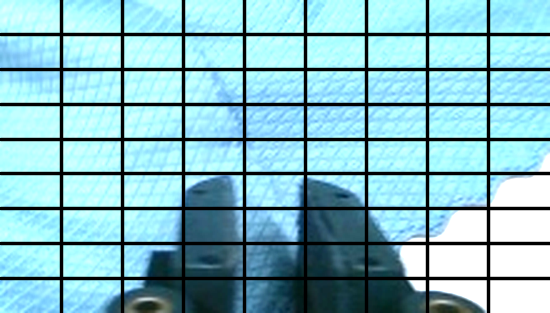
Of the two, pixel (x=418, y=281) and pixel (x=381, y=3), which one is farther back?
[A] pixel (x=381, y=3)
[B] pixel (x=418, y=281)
A

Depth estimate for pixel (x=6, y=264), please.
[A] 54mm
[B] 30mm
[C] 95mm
C

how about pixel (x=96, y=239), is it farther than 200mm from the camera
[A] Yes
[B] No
B

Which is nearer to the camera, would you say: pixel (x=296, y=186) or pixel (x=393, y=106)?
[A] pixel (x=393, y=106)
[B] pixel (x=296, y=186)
B

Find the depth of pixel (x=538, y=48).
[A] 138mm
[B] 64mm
A

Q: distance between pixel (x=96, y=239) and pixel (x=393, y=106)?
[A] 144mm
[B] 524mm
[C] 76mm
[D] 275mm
C

